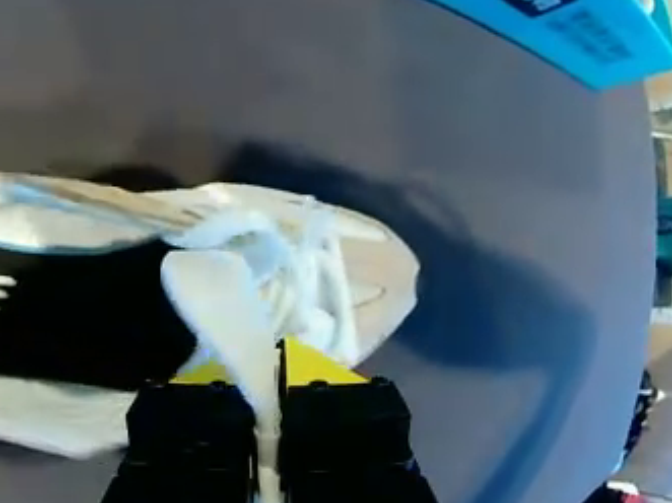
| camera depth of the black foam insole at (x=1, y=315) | 135mm |
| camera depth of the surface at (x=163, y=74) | 199mm |
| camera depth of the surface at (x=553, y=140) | 399mm |
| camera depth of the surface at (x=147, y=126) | 197mm |
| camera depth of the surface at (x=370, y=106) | 270mm |
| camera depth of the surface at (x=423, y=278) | 302mm |
